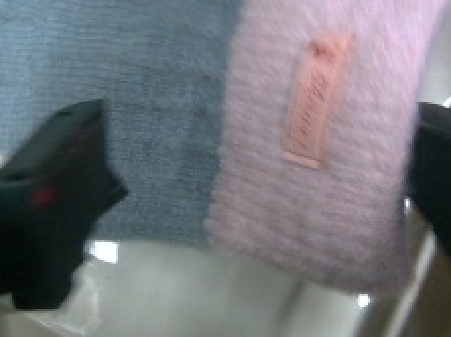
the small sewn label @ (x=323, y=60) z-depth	9.2 centimeters
